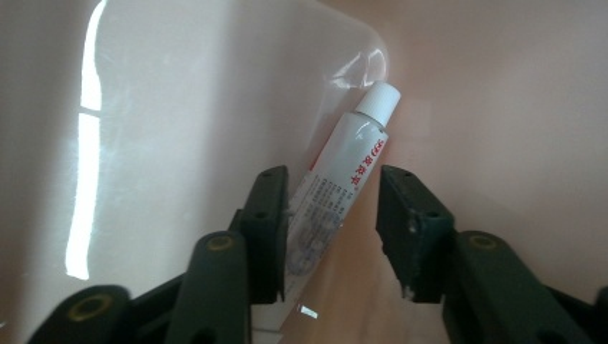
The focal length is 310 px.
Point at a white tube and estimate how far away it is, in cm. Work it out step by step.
Position in the image: (354, 162)
Edges: (306, 175), (354, 201)
Span in pixels = sqrt((354 - 306)^2 + (201 - 175)^2) = 55 px
Actual span: about 2.4 cm
Distance = focal length * actual span / span in pixels = 310 * 2.4 / 55 = 13.5 cm
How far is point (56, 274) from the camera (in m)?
0.116
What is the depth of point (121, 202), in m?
0.120
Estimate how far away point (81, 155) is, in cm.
11.3
